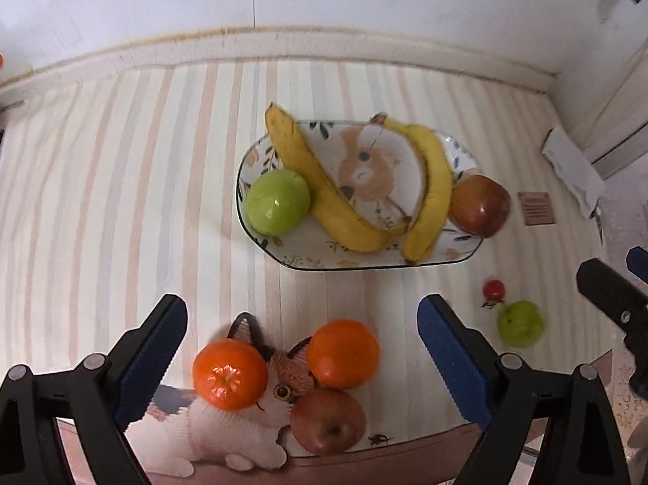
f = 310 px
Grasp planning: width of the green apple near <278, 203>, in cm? about 6 centimeters
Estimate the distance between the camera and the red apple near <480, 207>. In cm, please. about 25 centimeters
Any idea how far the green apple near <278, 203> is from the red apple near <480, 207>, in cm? about 18 centimeters
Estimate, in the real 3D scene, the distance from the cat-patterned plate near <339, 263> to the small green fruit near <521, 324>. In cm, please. about 21 centimeters
